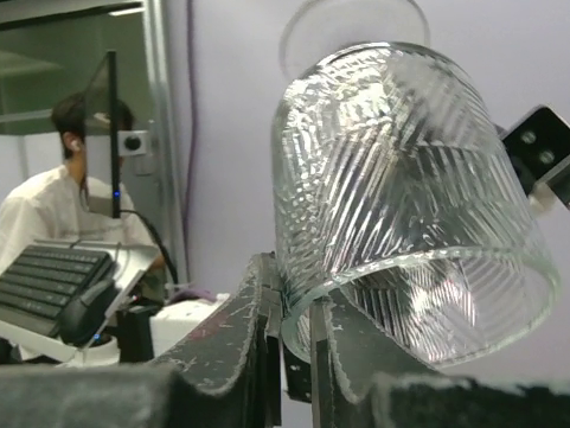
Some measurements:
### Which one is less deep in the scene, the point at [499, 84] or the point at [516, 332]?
The point at [516, 332]

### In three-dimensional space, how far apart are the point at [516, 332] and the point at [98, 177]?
26.8 inches

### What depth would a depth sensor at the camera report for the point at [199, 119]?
30.6 inches

